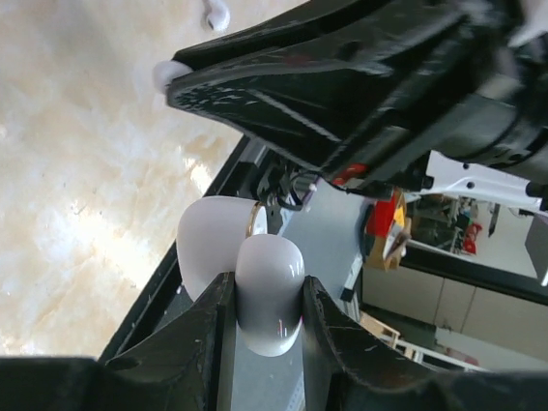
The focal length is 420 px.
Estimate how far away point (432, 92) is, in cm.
15.6
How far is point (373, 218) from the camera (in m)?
0.938
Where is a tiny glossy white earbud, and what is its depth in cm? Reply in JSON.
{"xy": [270, 273], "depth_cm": 12.6}
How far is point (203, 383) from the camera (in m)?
0.075
